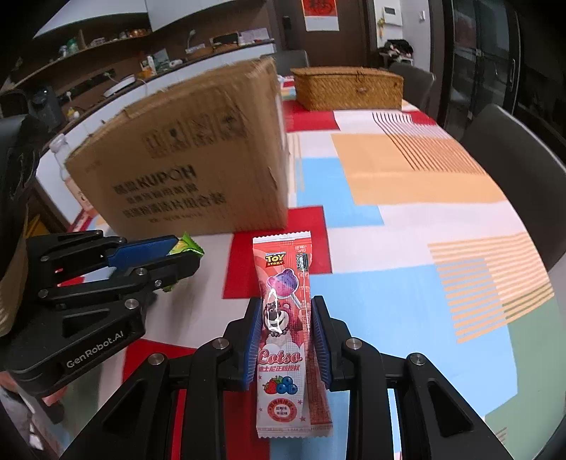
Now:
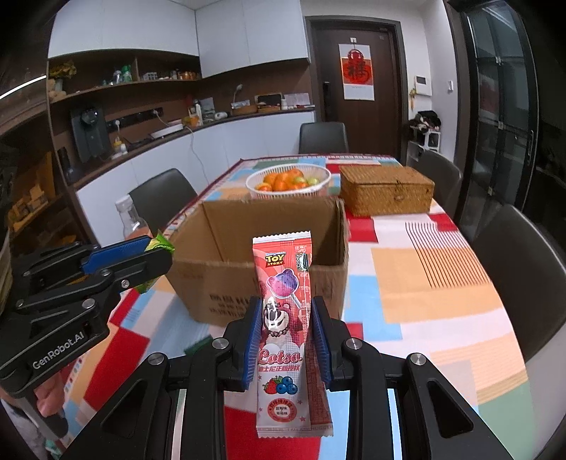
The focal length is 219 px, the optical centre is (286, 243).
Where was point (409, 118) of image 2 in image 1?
[378, 45]
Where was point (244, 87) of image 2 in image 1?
[198, 32]
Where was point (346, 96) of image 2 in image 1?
[308, 28]
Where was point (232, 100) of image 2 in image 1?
[186, 46]
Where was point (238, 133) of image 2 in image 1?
[194, 76]
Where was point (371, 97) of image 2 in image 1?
[336, 28]
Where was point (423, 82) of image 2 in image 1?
[393, 13]
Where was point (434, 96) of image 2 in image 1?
[404, 25]
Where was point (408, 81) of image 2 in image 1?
[375, 11]
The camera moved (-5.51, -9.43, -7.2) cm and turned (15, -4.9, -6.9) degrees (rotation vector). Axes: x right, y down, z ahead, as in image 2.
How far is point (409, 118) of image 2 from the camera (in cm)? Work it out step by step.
Match in image 1: (378, 45)
Lens distortion: too large to triangulate
Depth ≈ 171.9 cm
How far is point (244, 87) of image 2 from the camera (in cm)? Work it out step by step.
Match in image 1: (198, 32)
Lens distortion: too large to triangulate
Depth ≈ 181.4 cm
